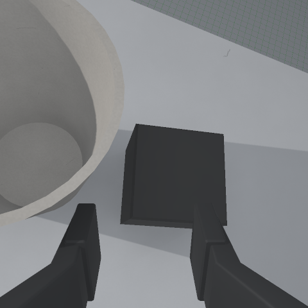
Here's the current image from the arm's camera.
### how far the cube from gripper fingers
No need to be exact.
Approx. 36 mm.

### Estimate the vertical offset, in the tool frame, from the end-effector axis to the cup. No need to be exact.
Up 24 mm.

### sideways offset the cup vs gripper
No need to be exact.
Left 68 mm.

